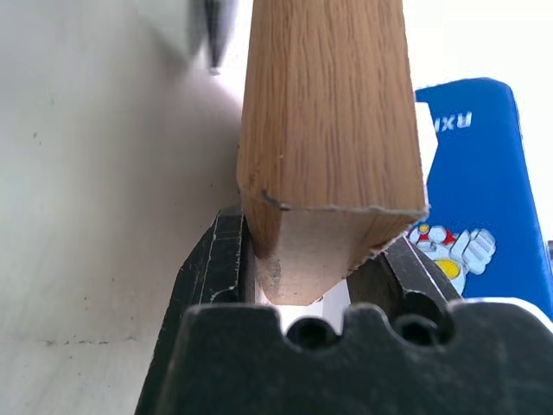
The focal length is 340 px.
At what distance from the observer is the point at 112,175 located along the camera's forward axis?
0.398 feet

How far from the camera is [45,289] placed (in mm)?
97

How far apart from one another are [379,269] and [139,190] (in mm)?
95

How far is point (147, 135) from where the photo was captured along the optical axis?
0.137 meters

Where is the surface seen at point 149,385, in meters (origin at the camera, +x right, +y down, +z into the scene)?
(-0.022, 0.033, 0.062)

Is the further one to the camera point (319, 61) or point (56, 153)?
point (56, 153)

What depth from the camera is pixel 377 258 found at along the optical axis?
0.075 metres

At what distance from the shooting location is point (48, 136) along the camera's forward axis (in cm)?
10.5

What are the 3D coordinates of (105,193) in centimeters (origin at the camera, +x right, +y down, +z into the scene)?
(-5.8, -0.5, 11.8)

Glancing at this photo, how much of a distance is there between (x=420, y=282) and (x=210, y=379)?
4.3 cm

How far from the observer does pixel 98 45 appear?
12.4cm

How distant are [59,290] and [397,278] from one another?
9.5 centimetres

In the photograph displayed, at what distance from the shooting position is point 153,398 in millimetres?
59

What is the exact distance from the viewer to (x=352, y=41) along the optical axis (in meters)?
0.065

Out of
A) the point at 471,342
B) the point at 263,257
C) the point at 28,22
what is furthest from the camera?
the point at 28,22

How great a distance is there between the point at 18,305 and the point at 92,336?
0.025m

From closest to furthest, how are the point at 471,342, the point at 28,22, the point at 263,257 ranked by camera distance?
the point at 471,342
the point at 263,257
the point at 28,22

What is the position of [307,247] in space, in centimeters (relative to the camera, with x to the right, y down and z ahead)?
(0.7, 0.8, 6.7)

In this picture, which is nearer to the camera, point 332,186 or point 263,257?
point 332,186

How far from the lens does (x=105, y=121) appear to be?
0.123 metres

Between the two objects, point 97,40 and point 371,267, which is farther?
point 97,40

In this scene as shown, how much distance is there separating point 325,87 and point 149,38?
0.377 feet

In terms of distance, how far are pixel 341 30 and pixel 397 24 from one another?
0.012 metres
